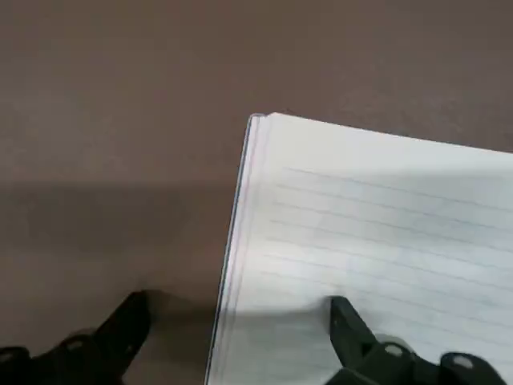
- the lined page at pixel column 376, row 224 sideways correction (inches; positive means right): 2.4
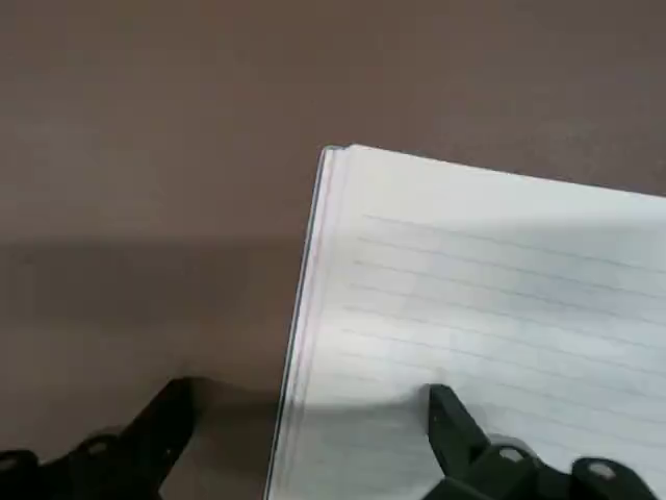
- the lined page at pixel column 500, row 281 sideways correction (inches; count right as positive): 2.5
